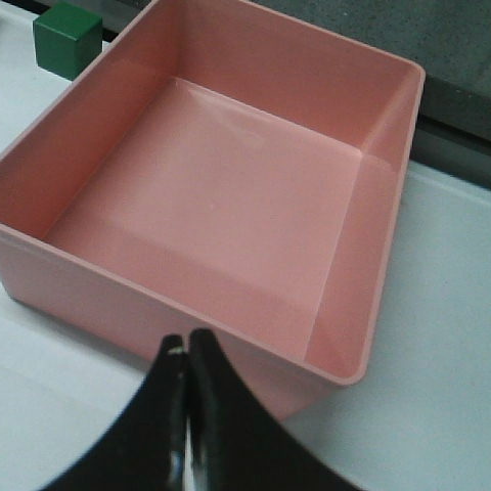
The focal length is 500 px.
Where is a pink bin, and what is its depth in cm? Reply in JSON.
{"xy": [210, 181], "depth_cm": 45.6}
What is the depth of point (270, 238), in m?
0.427
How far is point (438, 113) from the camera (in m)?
0.467
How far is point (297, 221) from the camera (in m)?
0.444
